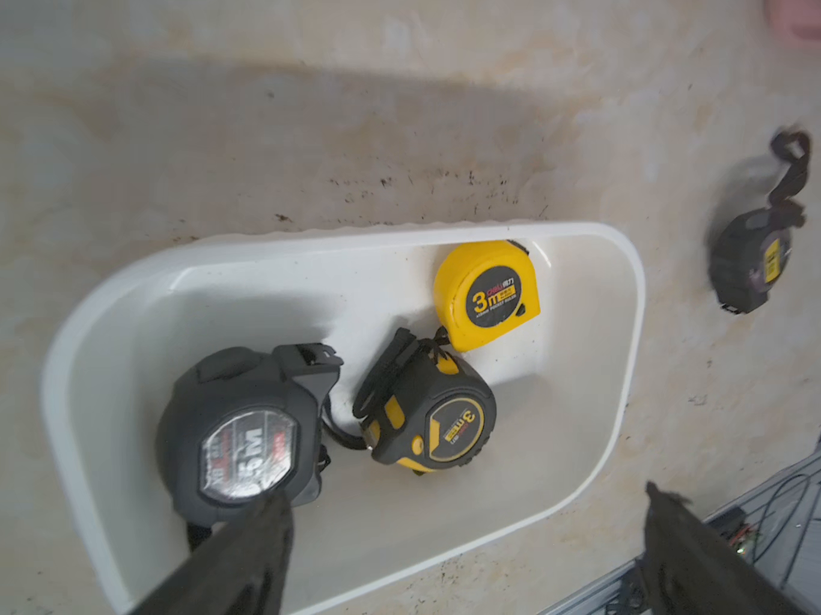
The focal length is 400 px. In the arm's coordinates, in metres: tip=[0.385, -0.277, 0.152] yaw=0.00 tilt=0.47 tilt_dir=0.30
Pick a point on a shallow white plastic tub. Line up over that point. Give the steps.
Shallow white plastic tub: at (331, 288)
Spot straight below the gripper: (338, 296)
Error right in the picture ~ -0.004 m
Error up in the picture ~ 0.005 m
Picture right, in the arm's axes = (cos(yaw), sin(yaw)) = (cos(0.00), sin(0.00)) = (1.000, 0.000)
Picture up, in the arm's axes = (-sin(yaw), cos(yaw)) = (0.000, 1.000)
Move = error right * picture right + error up * picture up = -0.004 * (1.000, 0.000) + 0.005 * (0.000, 1.000) = (-0.004, 0.005) m
Goal = tip + move = (0.385, -0.277) + (-0.004, 0.005) = (0.381, -0.272) m
Distance to move = sqrt((-0.004)**2 + 0.005**2) = 0.006 m
Lined up before moving (within 0.02 m)? 0.006 < 0.02, so yes
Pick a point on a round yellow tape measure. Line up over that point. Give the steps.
Round yellow tape measure: at (487, 280)
Spot straight below the gripper: (338, 296)
Error right in the picture ~ 0.072 m
Error up in the picture ~ 0.007 m
Picture right, in the arm's axes = (cos(yaw), sin(yaw)) = (cos(0.00), sin(0.00)) = (1.000, 0.000)
Picture up, in the arm's axes = (-sin(yaw), cos(yaw)) = (0.000, 1.000)
Move = error right * picture right + error up * picture up = 0.072 * (1.000, 0.000) + 0.007 * (0.000, 1.000) = (0.072, 0.007) m
Goal = tip + move = (0.385, -0.277) + (0.072, 0.007) = (0.457, -0.270) m
Distance to move = sqrt(0.072**2 + 0.007**2) = 0.072 m
Lined up before moving (within 0.02 m)? 0.072 >= 0.02, so no
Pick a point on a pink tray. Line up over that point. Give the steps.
Pink tray: at (812, 15)
Spot straight below the gripper: (338, 296)
Error right in the picture ~ 0.330 m
Error up in the picture ~ 0.147 m
Picture right, in the arm's axes = (cos(yaw), sin(yaw)) = (cos(0.00), sin(0.00)) = (1.000, 0.000)
Picture up, in the arm's axes = (-sin(yaw), cos(yaw)) = (0.000, 1.000)
Move = error right * picture right + error up * picture up = 0.330 * (1.000, 0.000) + 0.147 * (0.000, 1.000) = (0.330, 0.147) m
Goal = tip + move = (0.385, -0.277) + (0.330, 0.147) = (0.715, -0.130) m
Distance to move = sqrt(0.330**2 + 0.147**2) = 0.361 m
Lined up before moving (within 0.02 m)? 0.361 >= 0.02, so no
